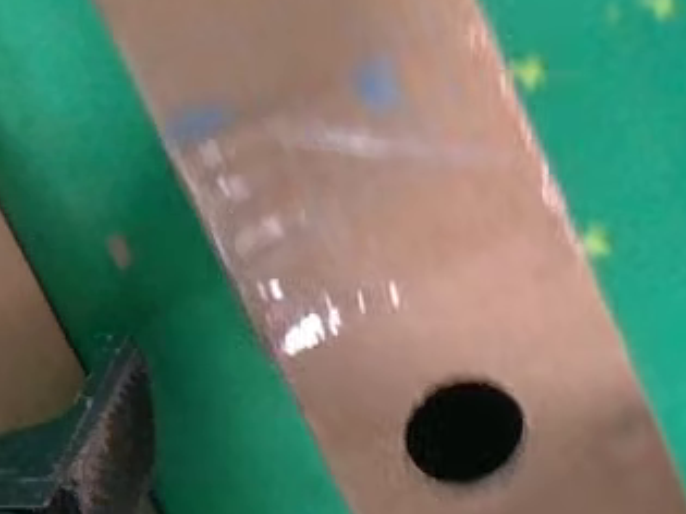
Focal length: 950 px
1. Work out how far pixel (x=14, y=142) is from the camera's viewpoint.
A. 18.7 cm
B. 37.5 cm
B.
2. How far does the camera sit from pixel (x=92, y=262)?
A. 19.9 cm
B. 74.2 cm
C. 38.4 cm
C.
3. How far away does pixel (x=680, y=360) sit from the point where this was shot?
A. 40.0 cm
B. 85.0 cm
A.
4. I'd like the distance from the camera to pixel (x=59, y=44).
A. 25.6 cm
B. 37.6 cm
B.
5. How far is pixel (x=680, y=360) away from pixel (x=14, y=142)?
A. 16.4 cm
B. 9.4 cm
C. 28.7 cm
C.
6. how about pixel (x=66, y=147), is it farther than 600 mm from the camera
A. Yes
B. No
B.
